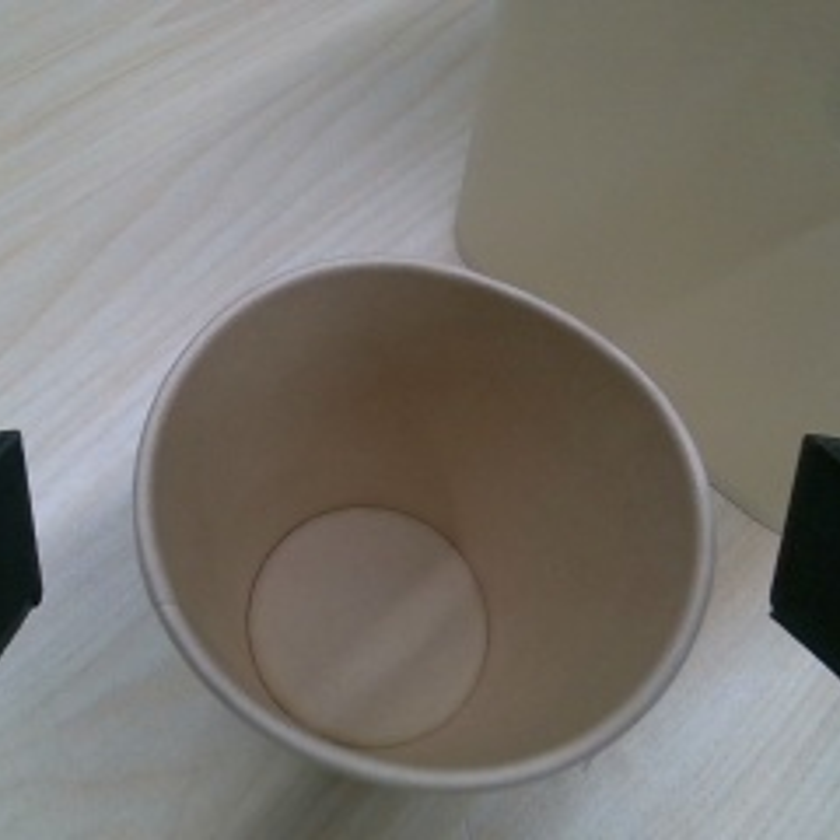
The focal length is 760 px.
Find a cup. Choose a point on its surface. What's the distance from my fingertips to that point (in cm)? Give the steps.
Where the fingertips would meet: at (401, 470), depth ≈ 11.4 cm
Cup: at (418, 526), depth ≈ 18.2 cm
Forward = object depth - fingertip depth = 18.2 - 11.4 = 6.8 cm
Right of the fingertips ≈ 1.0 cm
Down from the fingertips ≈ 1.8 cm
Total distance = √(forward² + right² + down²) = √(6.8² + 1.0² + 1.8²) = 7.1 cm
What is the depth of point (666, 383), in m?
0.183
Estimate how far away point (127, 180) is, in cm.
23.2
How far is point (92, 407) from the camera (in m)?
0.195
